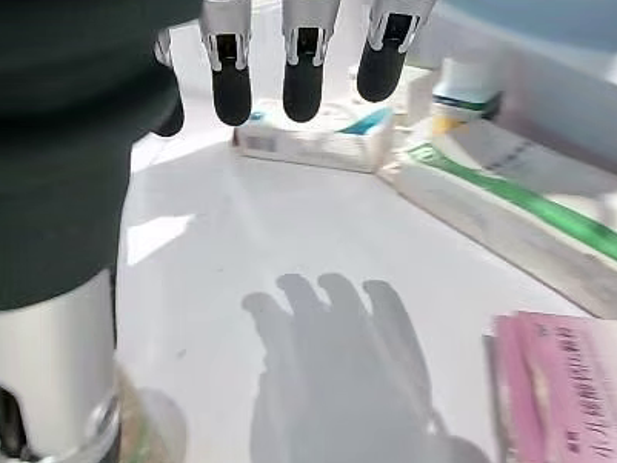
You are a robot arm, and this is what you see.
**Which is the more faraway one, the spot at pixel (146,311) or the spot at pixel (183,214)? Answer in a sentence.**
Of the spot at pixel (146,311) and the spot at pixel (183,214), the more remote from the camera is the spot at pixel (183,214).

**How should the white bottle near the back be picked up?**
Grip it gently around its sides and lift it straight up, taking care not to knock the boxes next to it.

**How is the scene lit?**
Brightly, with strong light casting shadows

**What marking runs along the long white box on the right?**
A green stripe

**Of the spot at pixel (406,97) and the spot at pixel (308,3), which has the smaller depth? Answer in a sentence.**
Depth-wise, of the spot at pixel (406,97) and the spot at pixel (308,3), the nearer is the spot at pixel (308,3).

